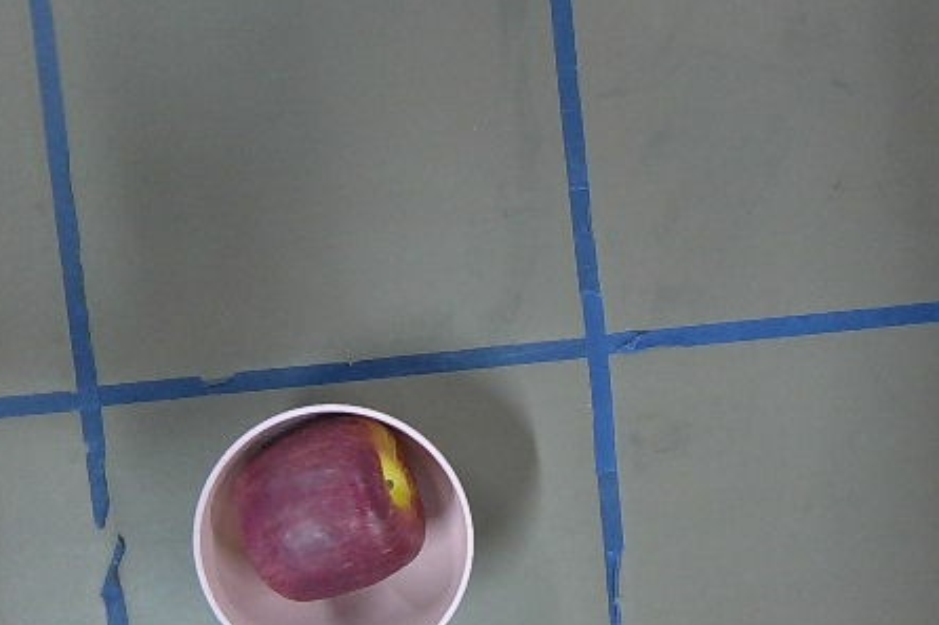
Which side of centre would the apple appear on in a copy of this photo wrongly mirrored left-to-right once, right or left?
right
Would a small pan to the left move the apple closer to the edge of the picture?
no
